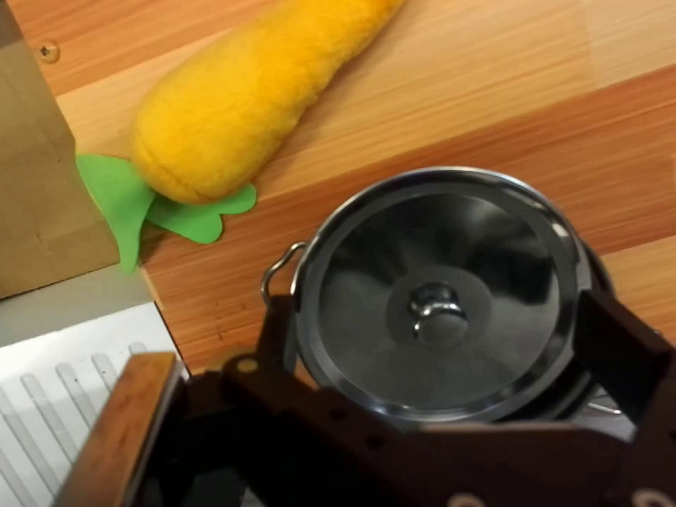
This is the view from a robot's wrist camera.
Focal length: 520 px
- Determine whether the point at (440,51) is located at a distance greater than 37 cm from the camera. Write 1 for yes and 0 for no.
- 0
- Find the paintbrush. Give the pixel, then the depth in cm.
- I'd need a view that shows the paintbrush, and this one doesn't.
